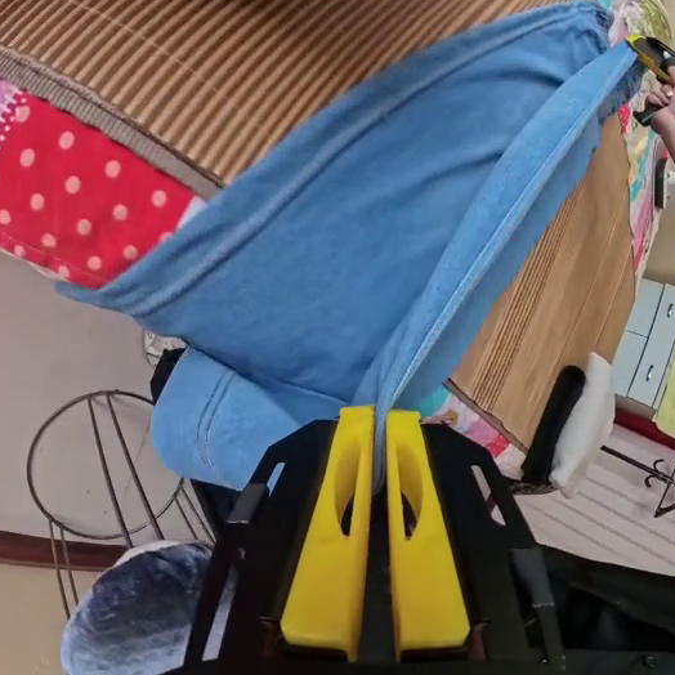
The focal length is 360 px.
Roughly how much farther back than pixel (74, 289) is pixel (121, 357) in m? Just the number.
Answer:
0.716
i need the depth for pixel (95, 362)
Answer in m. Just the number.
Answer:
0.897
Say the depth of pixel (513, 421). Answer in m. Just the number.
Answer:
0.707
Could you estimate how much farther pixel (524, 380) is from the camera than pixel (326, 94) in m? Just the number.
Answer:
0.414
Is distance camera to pixel (670, 218) smaller than 0.6 meters? Answer yes or no.
Answer:
no
